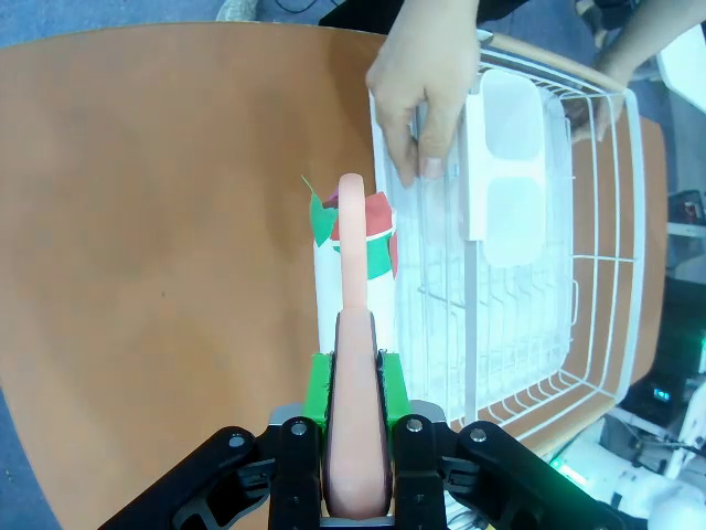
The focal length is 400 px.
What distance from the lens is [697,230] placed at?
4.133 feet

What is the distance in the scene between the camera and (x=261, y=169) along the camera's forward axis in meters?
0.36

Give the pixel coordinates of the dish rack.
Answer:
(596, 276)

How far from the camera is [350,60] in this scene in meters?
0.38

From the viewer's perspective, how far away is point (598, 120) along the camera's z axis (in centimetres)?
42.6

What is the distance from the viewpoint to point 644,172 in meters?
0.66

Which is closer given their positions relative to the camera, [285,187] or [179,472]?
[179,472]

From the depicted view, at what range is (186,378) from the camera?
0.35 metres

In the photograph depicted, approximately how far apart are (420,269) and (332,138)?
16.6cm

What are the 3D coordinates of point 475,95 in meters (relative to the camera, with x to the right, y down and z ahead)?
(0.093, -0.132, 0.272)

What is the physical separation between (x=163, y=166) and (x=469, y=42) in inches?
10.49

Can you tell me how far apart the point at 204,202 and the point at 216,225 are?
0.078ft

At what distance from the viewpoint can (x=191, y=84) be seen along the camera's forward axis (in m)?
0.32

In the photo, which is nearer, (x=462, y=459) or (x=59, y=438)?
(x=462, y=459)

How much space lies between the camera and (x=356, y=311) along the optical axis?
157 millimetres

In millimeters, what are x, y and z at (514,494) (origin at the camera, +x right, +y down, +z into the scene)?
(41, 56, 84)

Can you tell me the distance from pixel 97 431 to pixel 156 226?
0.687 ft

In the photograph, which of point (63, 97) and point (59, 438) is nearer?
point (63, 97)
